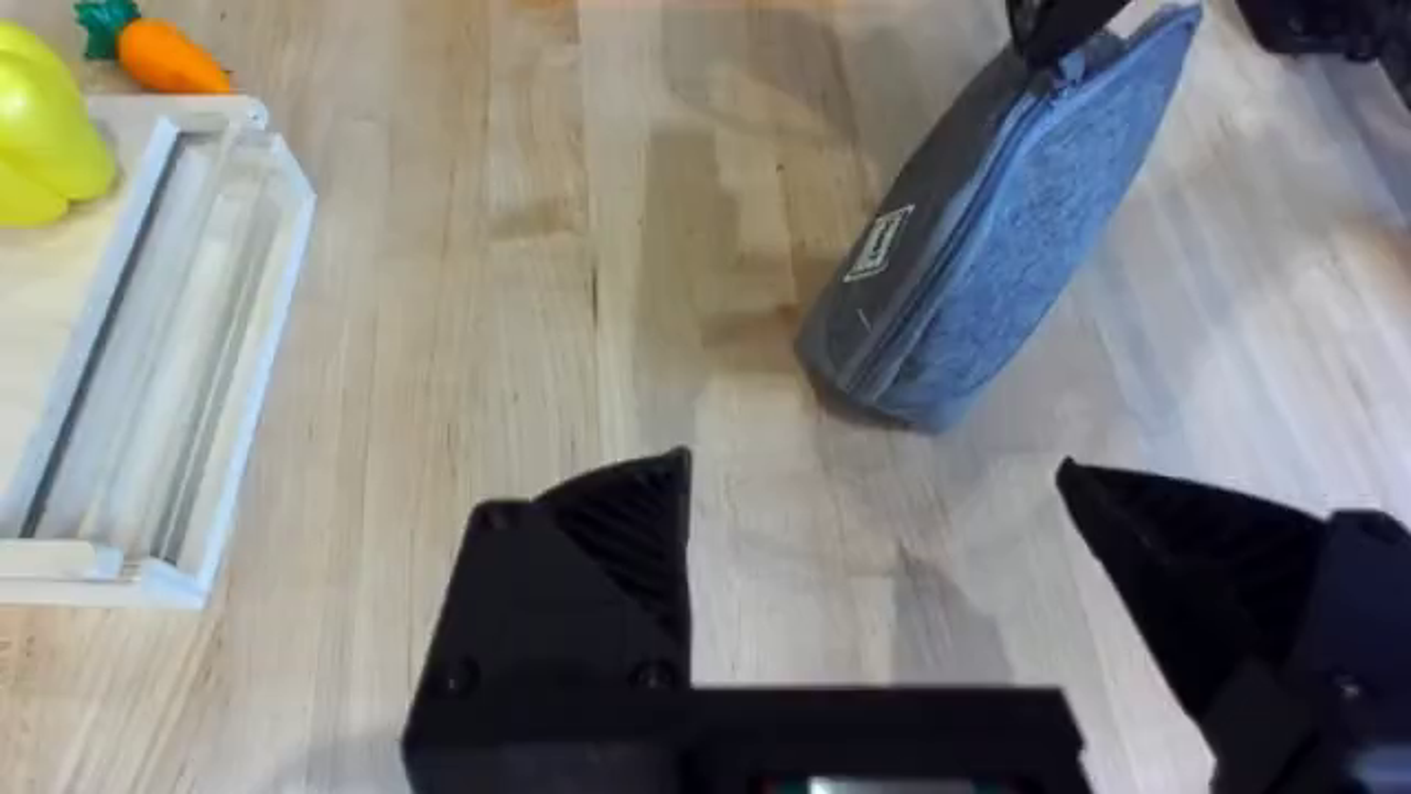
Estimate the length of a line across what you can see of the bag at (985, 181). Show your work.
True size ≈ 7.4 cm
Opposite edges: (924, 142), (1088, 249)
Size in pixels = √((1088 − 924)² + (249 − 142)²) = 196 px
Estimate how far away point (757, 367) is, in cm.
34.0
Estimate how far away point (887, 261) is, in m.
0.299
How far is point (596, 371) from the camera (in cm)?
33.4
